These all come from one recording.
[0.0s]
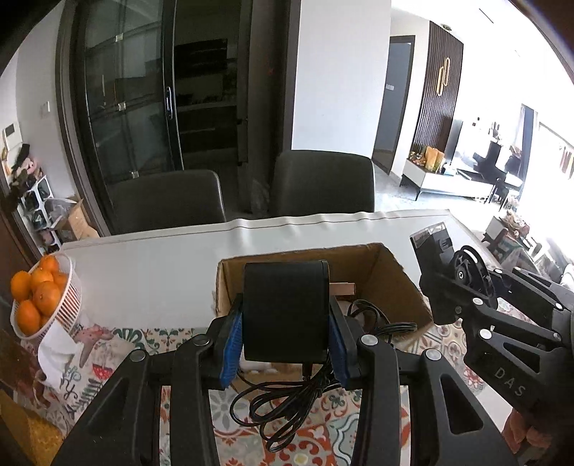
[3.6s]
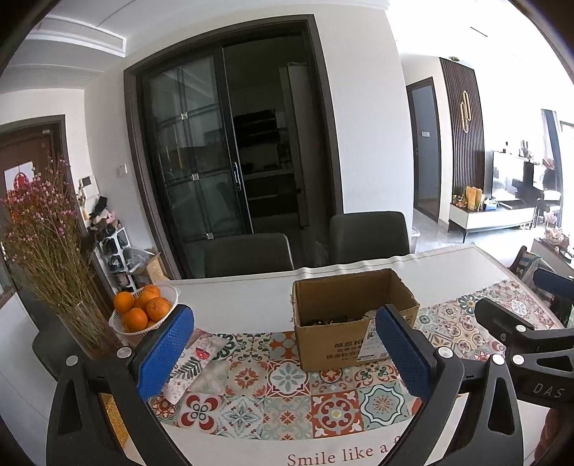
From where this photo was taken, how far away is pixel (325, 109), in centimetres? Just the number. 125.7
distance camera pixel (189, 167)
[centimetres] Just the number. 154.3
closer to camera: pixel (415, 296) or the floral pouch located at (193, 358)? floral pouch located at (193, 358)
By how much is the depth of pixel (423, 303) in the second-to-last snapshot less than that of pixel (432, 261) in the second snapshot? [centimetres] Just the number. 48.5
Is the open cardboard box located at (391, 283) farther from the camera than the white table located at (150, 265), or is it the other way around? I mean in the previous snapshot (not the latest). white table
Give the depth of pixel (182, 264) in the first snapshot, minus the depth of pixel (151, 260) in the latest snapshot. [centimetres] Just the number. -118.2
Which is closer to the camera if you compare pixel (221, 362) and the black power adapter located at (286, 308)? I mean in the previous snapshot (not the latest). pixel (221, 362)
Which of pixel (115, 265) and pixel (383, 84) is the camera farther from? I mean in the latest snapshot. pixel (115, 265)
